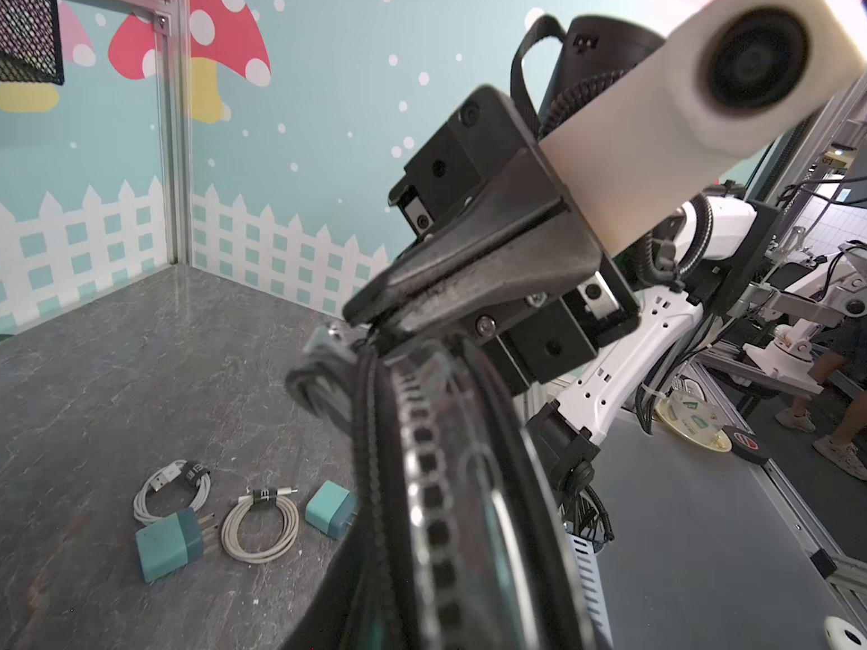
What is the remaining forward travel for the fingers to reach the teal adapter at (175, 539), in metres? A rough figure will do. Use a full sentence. In the pointing direction, the distance still to close between the jaws and the teal adapter at (175, 539) is 0.16 m.
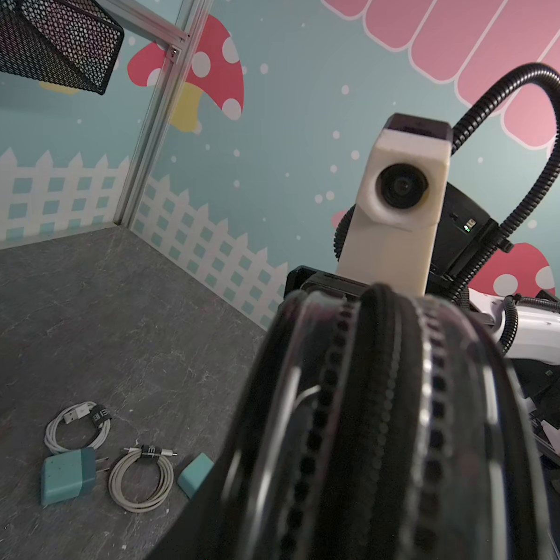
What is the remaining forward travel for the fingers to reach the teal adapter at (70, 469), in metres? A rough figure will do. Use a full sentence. In the pointing direction, the distance still to close between the jaws and the teal adapter at (70, 469) is 0.16 m.
